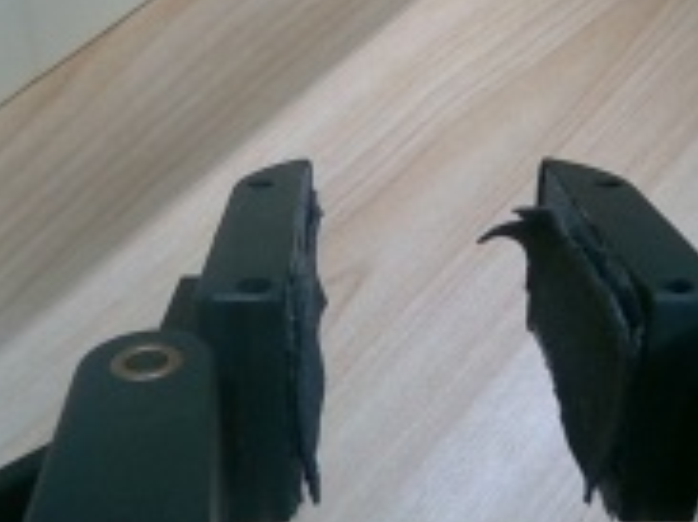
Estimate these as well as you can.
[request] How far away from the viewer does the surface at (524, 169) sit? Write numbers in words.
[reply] twenty-three centimetres
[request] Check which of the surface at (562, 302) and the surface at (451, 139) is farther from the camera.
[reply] the surface at (451, 139)
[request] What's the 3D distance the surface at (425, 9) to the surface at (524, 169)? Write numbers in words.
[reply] five centimetres
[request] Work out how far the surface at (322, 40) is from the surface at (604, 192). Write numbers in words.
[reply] fourteen centimetres
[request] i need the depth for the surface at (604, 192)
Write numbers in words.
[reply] ten centimetres
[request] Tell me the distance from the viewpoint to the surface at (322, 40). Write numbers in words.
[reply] twenty-two centimetres
